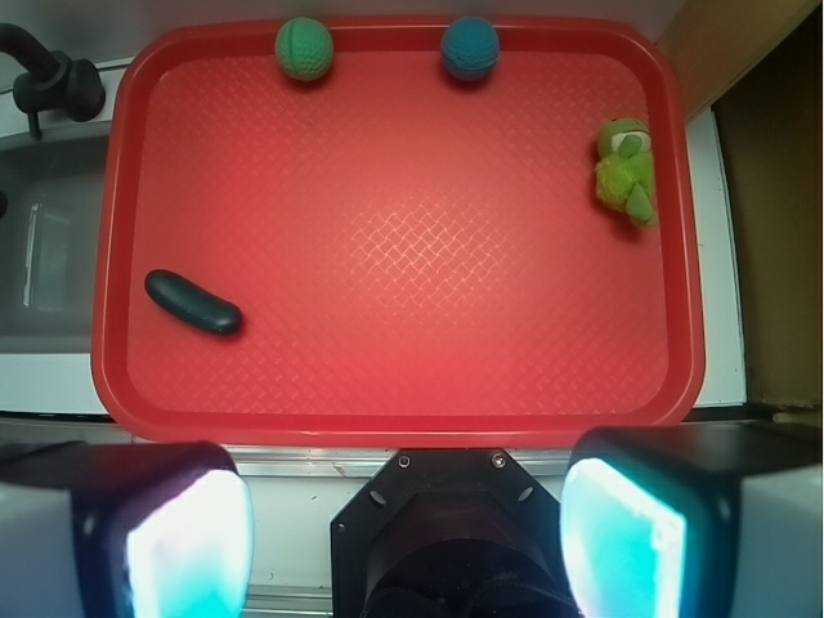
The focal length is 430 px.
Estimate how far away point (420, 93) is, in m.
0.319
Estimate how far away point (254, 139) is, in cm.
31.8
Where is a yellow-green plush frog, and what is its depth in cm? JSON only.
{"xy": [626, 166], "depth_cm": 27.5}
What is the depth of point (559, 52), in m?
0.318
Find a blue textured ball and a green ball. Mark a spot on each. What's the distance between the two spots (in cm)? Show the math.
Blue textured ball: at (470, 48), depth ≈ 29.1 cm
Green ball: at (305, 48), depth ≈ 29.9 cm
Difference in the image plane ≈ 11.8 cm
Depth difference = 29.9 - 29.1 = 0.8 cm
Distance = √(difference in the image plane² + depth difference²) = √(11.8² + 0.8²) = 11.8 cm
